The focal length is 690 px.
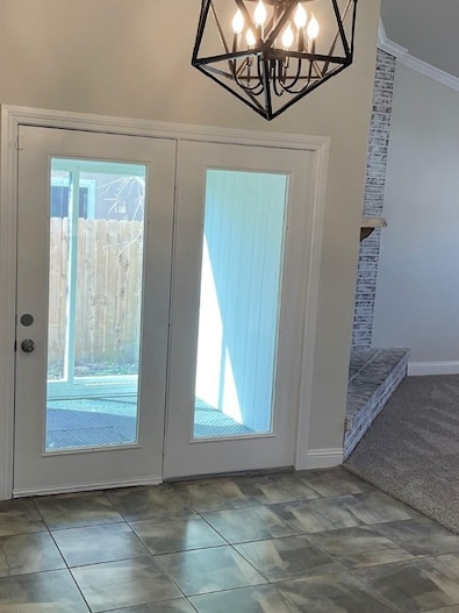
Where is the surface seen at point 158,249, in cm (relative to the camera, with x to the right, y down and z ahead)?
(-39, -31, 378)

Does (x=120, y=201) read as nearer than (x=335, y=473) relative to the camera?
Yes

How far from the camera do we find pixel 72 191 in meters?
3.55

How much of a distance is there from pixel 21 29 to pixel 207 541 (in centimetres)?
263

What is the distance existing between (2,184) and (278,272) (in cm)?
164

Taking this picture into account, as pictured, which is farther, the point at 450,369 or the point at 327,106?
the point at 450,369

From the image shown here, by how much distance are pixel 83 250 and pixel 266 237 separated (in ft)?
3.60

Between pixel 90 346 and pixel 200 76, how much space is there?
156 cm

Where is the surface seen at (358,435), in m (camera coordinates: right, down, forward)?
(0.91, 0.92, 4.98)

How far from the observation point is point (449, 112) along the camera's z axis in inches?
285

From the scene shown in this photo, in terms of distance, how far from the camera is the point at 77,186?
11.7ft

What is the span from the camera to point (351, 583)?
9.91 feet

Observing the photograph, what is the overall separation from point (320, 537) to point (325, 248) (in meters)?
1.68

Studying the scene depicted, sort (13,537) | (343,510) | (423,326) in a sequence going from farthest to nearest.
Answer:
(423,326) > (343,510) > (13,537)

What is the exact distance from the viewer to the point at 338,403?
4403mm

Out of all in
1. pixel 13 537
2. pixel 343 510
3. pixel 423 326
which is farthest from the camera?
pixel 423 326

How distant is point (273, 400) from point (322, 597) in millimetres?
1474

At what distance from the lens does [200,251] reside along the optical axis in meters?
3.89

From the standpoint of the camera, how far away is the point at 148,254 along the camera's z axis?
3750mm

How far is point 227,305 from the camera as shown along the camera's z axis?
13.3 ft

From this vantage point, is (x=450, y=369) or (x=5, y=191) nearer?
(x=5, y=191)

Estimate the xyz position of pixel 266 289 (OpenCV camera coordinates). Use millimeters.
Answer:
(216, -102, 4121)

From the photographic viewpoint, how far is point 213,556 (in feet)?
10.3
